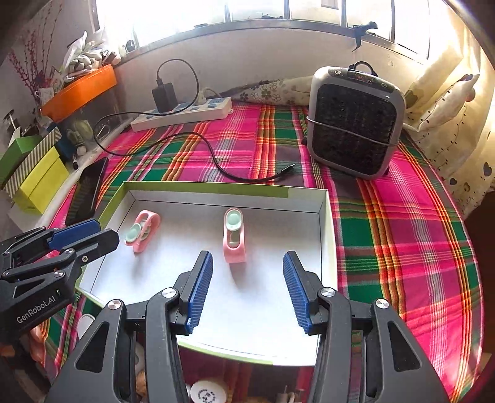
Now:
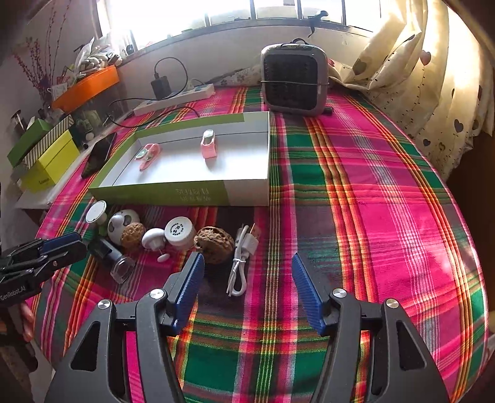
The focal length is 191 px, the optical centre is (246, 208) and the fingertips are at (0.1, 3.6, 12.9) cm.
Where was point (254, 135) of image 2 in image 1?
[300, 216]
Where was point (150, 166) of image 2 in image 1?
[148, 250]
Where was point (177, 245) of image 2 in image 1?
out of view
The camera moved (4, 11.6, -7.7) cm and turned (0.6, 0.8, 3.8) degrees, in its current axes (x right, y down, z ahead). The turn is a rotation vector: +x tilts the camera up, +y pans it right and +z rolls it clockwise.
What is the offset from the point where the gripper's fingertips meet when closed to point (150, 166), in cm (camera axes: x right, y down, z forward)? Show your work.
In image 1: (148, 250)
Lens distortion: too large to triangulate
Estimated depth: about 25.7 cm
Right of the camera: about -14.3 cm
Down from the camera: about -6.2 cm
From the fingertips = (right, down, depth) - fingertips = (-14.3, -6.2, 25.7) - (0.1, 3.6, 12.9) = (-14.4, -9.8, 12.8) cm
If I closed now, would that point be between the fingertips? no
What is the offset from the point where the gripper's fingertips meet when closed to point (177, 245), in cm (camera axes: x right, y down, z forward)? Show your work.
In image 1: out of view, so can't triangulate
Estimated depth: about 15.4 cm
Right of the camera: about -5.9 cm
Down from the camera: about 3.2 cm
From the fingertips = (right, down, depth) - fingertips = (-5.9, 3.2, 15.4) - (0.1, 3.6, 12.9) = (-6.0, -0.4, 2.5) cm
If I closed now, would that point be between the fingertips? no
